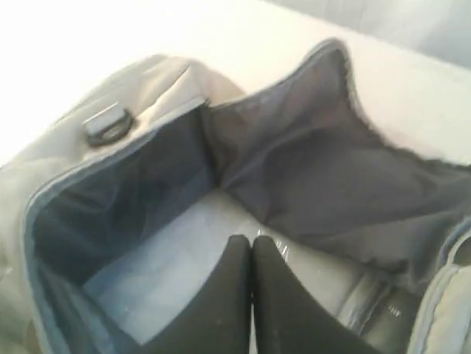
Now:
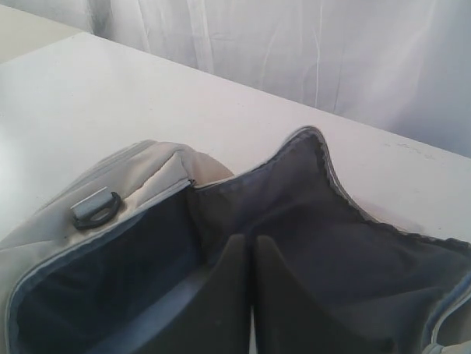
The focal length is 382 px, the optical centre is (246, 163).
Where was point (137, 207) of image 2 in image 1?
[149, 125]
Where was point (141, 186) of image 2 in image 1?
[153, 103]
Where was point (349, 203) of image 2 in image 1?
[369, 128]
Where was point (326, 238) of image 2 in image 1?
[344, 161]
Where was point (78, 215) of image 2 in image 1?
[90, 131]
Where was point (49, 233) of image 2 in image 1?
[61, 149]
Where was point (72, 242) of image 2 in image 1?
[84, 159]
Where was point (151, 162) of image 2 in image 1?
[162, 78]
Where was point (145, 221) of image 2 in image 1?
[158, 140]
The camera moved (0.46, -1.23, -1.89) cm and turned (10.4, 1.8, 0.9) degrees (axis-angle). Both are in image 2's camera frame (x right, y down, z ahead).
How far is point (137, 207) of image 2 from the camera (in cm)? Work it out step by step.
In image 1: (149, 125)
Lens distortion: small
Corrected for the turn = (149, 125) rotated by (-10.4, -1.8, -0.9) degrees = (136, 196)
Shift in y = 196 - 207 = -11 px
Pixels from centre = 196 - 163 = 33 px
Depth = (focal length × move down - pixels from centre × move ahead) / shift = (382 × (-1.23) - 33 × (-1.89)) / (-11) = (-469.86 - (-62.37)) / (-11) = -407.49 / (-11) = 37.0 cm
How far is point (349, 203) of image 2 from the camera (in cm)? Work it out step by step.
In image 1: (369, 128)
Lens distortion: small
Corrected for the turn = (369, 128) rotated by (-10.4, -1.8, -0.9) degrees = (356, 196)
Shift in x = 356 - 349 = 7 px, too small to triangulate
Depth by eye ≈ 52.7 cm
